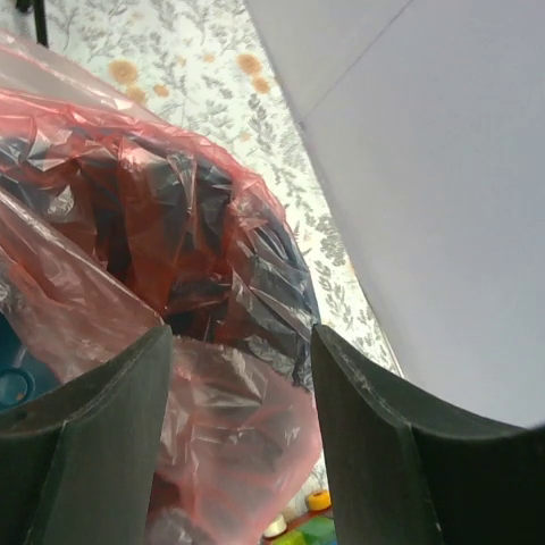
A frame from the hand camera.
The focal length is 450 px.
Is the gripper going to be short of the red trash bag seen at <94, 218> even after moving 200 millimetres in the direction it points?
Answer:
No.
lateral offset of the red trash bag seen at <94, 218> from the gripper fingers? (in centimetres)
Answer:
9.2 to the left
